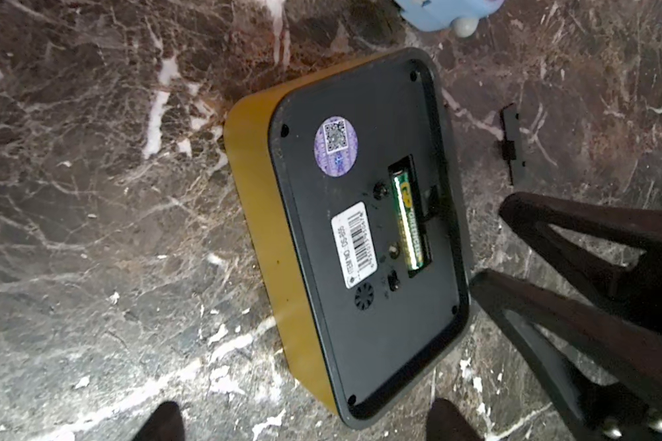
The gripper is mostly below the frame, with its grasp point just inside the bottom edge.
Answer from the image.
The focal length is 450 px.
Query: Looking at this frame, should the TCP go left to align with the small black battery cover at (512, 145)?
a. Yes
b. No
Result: b. No
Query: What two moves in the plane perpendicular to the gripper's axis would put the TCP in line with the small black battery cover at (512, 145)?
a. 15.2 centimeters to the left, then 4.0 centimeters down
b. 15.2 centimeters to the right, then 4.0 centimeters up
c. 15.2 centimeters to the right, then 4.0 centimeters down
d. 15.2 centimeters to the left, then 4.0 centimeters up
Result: c. 15.2 centimeters to the right, then 4.0 centimeters down
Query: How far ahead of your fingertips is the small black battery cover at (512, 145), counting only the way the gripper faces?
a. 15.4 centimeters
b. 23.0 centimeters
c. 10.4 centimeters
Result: b. 23.0 centimeters
